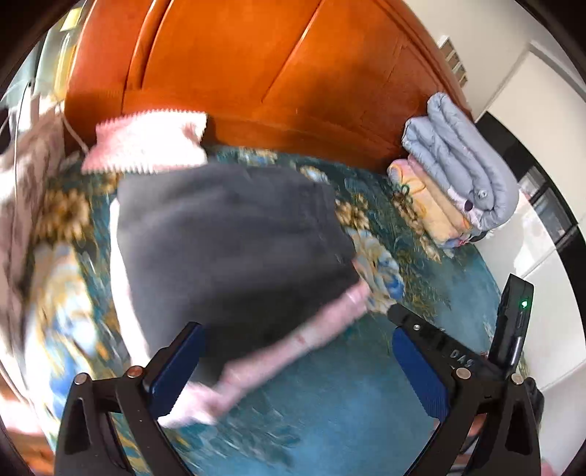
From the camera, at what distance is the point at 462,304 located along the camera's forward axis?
519mm

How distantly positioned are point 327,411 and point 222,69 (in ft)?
1.797

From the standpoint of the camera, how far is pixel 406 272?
1.527ft

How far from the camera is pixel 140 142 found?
0.268 metres

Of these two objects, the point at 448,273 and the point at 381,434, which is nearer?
the point at 381,434

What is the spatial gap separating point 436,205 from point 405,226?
0.183m

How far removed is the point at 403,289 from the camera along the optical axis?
42.5cm

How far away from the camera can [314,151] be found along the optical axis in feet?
1.872

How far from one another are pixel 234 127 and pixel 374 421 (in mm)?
575

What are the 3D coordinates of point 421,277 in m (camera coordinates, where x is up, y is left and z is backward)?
(-0.053, -0.302, -0.485)

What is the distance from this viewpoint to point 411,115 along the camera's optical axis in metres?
0.569

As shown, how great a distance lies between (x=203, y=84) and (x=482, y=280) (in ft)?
3.798

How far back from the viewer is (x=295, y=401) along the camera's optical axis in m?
0.213

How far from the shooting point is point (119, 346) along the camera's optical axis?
16.1cm

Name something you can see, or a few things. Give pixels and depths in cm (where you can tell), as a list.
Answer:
- orange wooden headboard [238, 73]: 30.3 cm
- dark grey garment [227, 245]
- pink garment [293, 344]
- teal floral bedspread [329, 403]: 22.7 cm

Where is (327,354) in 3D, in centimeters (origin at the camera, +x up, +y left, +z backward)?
(-12.7, -4.0, -27.0)

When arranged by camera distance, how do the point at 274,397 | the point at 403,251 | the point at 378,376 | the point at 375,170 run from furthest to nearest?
the point at 375,170, the point at 403,251, the point at 378,376, the point at 274,397
